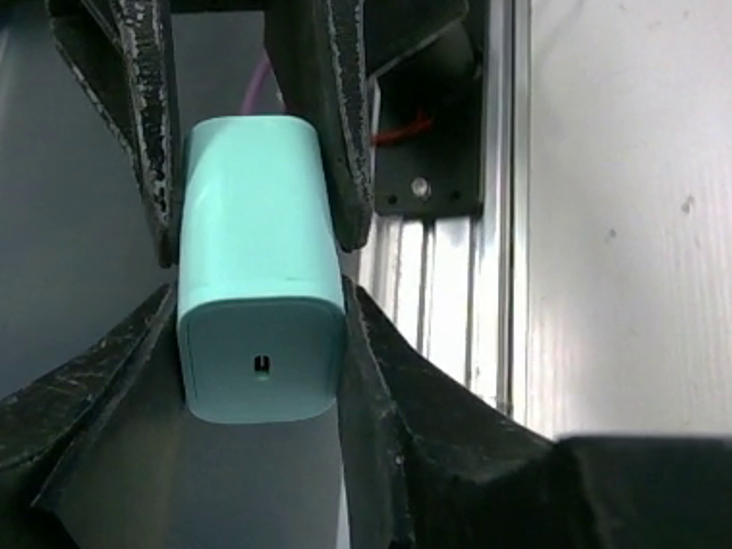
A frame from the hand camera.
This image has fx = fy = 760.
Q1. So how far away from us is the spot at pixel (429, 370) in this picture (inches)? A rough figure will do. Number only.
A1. 4

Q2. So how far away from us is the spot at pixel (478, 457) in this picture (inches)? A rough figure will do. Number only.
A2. 3

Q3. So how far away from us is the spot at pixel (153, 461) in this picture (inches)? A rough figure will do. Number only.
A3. 4

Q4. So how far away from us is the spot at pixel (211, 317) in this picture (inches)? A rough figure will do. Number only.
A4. 5

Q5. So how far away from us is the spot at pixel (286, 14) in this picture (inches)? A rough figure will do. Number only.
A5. 6

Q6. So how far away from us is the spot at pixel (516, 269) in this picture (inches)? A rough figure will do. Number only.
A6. 18

